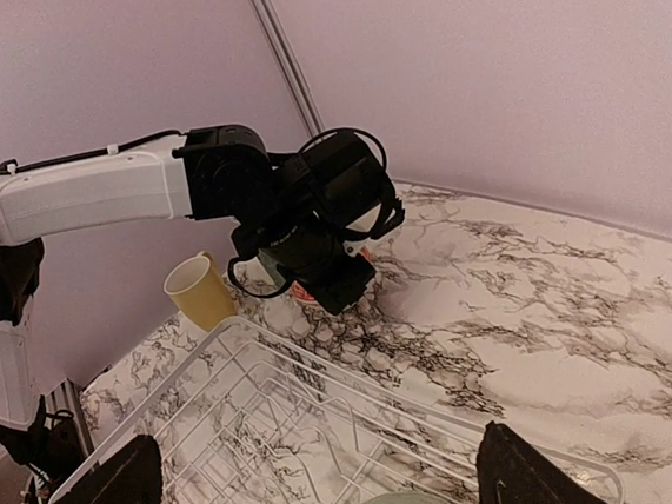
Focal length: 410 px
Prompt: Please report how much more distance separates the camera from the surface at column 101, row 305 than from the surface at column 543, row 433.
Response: 34.5 centimeters.

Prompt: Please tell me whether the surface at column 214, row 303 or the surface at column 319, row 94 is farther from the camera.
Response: The surface at column 319, row 94.

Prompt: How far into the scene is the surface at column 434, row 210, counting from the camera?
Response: 65.7 centimeters.

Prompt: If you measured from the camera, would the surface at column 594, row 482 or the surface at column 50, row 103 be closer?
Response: The surface at column 594, row 482.

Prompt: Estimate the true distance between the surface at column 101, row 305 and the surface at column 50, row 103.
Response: 37.6 centimeters.

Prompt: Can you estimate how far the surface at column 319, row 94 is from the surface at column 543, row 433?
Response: 73.3 centimeters.

